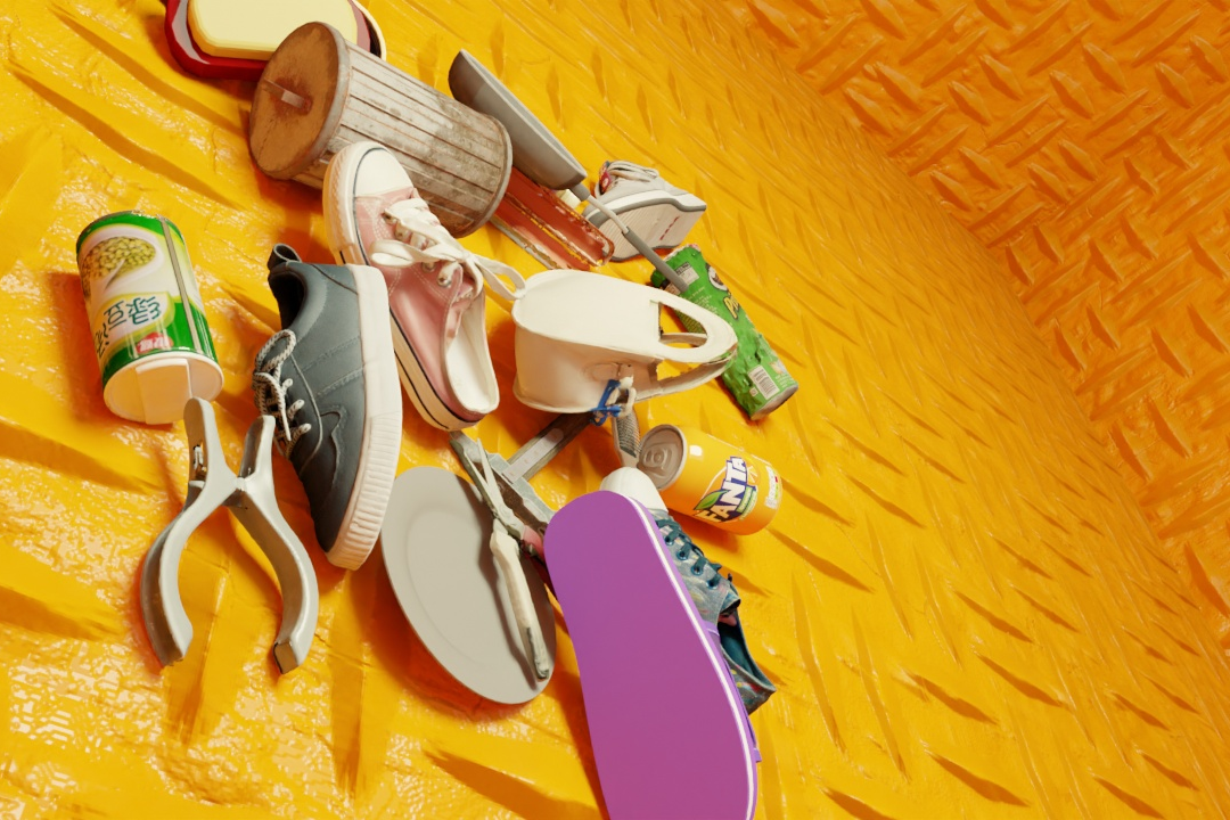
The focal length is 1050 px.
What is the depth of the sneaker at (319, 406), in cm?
69.2
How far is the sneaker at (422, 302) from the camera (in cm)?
80.0
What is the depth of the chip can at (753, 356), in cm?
126.6
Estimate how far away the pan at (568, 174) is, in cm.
110.7
